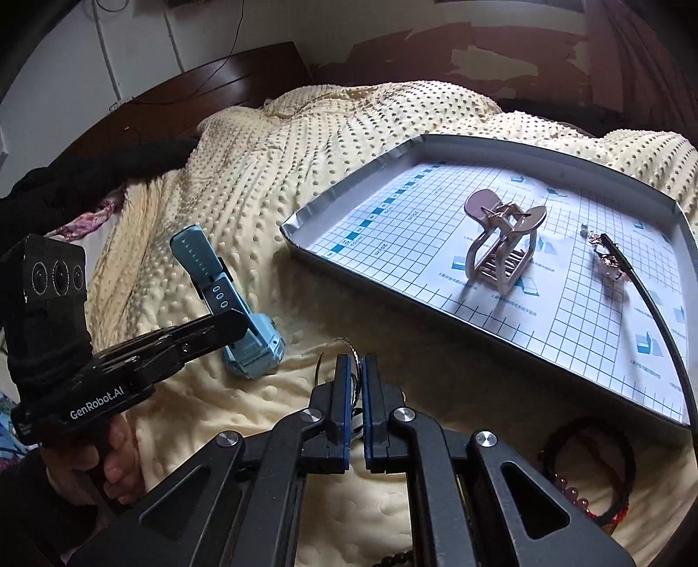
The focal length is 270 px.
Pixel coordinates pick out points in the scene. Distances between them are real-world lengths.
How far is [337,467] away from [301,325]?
0.124 m

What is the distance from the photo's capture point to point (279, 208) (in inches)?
10.56

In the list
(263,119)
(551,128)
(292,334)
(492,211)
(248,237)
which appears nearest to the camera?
(492,211)

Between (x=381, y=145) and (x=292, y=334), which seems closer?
(x=292, y=334)

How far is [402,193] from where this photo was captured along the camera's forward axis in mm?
262

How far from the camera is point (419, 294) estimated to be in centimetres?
17.1

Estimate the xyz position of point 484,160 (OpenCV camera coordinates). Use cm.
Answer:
(15.7, -15.8, 26.0)

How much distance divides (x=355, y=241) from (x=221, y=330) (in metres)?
0.140

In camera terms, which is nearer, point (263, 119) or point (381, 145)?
point (381, 145)

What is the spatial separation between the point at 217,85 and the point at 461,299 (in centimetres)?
140.5

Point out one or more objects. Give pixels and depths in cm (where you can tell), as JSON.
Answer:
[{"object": "dark bangle", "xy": [619, 506]}, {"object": "blue watch", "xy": [253, 349], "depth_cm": 15.2}, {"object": "grid-lined tray", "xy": [349, 192], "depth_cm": 26.9}]

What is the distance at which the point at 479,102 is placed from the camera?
427 mm

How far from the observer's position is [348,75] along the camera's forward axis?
1098 mm

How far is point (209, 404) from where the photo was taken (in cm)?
14.4

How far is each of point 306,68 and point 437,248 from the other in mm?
1621

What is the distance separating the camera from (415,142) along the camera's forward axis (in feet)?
0.995

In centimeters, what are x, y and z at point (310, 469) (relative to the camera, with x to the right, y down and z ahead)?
(-1.2, 5.2, 6.6)

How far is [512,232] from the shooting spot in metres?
0.128
